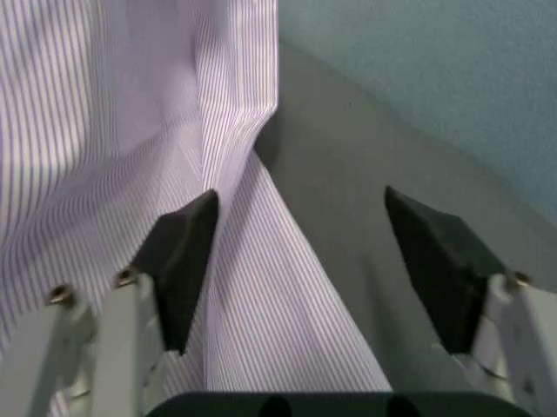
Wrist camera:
### What's the camera depth reading for the spot at (x=298, y=40)?
~37.4cm

